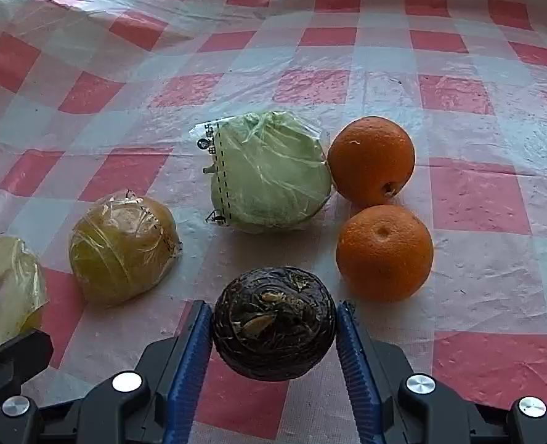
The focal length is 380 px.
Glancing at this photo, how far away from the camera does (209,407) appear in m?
0.141

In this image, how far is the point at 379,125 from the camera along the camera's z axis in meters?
0.172

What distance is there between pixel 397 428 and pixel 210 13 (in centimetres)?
48.0

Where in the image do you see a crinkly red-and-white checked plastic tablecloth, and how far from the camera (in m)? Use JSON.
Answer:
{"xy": [486, 69], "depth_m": 0.280}

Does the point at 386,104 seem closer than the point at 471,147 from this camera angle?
No

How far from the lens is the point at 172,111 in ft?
0.970

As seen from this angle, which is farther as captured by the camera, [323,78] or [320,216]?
[323,78]

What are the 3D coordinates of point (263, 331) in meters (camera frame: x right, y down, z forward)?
(-0.003, 0.032, 0.108)

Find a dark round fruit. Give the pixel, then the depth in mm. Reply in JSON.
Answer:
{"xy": [275, 324], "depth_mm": 109}

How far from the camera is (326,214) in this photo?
0.198 metres

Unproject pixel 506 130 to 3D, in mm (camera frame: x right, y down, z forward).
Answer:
(162, -64, 222)

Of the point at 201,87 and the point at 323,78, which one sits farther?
the point at 201,87

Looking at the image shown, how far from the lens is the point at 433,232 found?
7.08 inches

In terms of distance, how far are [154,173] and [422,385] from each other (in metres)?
0.214

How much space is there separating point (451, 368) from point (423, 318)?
1.02 inches

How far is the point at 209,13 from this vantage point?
0.422 meters

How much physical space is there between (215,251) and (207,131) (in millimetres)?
61

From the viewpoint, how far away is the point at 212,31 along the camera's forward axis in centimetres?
41.2

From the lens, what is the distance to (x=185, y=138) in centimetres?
26.6
